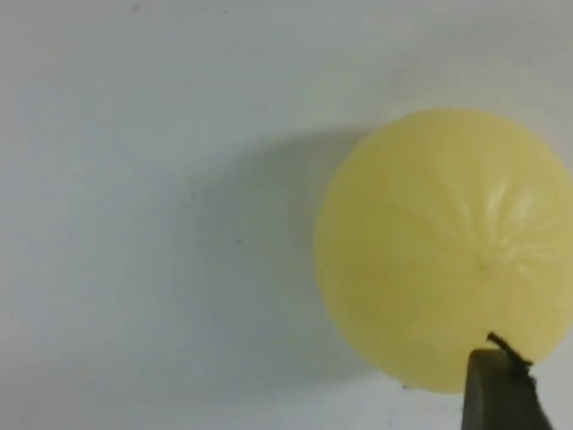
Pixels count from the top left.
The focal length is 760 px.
Give me the depth of the spot at (508, 110). No need to be exact.
about 17cm
How far from the camera would you say the spot at (451, 78) is? No need to be exact.
about 17cm
How far away does the spot at (172, 399) sit from the point where this was shot? No need to be exact.
about 18cm
What's the distance to the spot at (164, 201) from the camera position? No need to be exact.
about 17cm
What's the depth to the spot at (2, 281)? No need to be exact.
about 17cm
please estimate depth for the spot at (339, 155)
No need to be exact.
about 17cm
Distance of the spot at (229, 46) relative to the spot at (2, 281)? No need to be exact.
about 7cm
